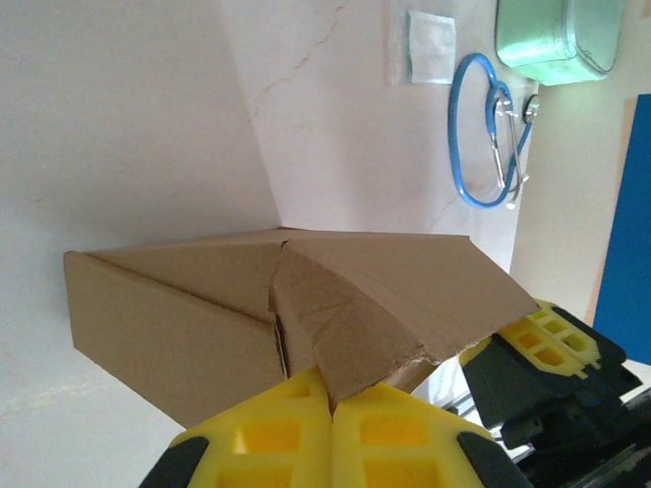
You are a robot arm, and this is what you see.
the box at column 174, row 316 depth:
14cm
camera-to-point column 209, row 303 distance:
13cm
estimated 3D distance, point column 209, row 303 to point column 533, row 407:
15cm
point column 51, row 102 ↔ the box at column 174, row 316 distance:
14cm
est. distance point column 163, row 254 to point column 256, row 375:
6cm
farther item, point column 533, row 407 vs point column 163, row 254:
Point column 533, row 407
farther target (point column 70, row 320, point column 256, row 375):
Point column 70, row 320
